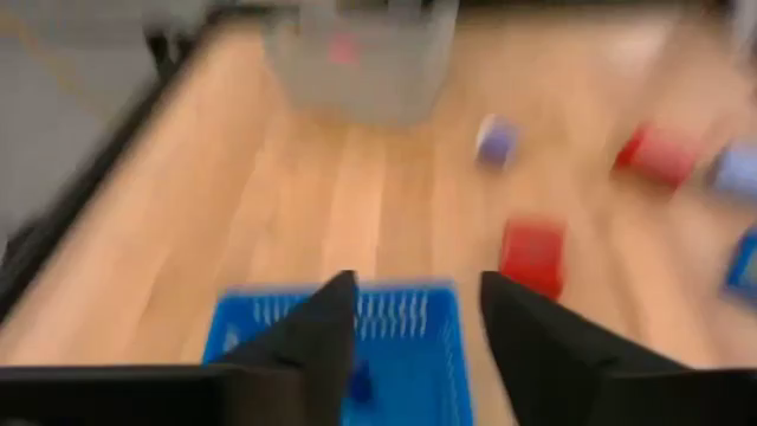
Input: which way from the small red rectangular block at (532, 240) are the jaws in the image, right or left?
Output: left
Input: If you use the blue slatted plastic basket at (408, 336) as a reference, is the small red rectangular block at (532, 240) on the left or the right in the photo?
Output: right
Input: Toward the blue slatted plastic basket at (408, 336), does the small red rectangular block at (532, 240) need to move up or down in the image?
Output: down
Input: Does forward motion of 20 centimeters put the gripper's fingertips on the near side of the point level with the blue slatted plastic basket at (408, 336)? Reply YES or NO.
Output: NO
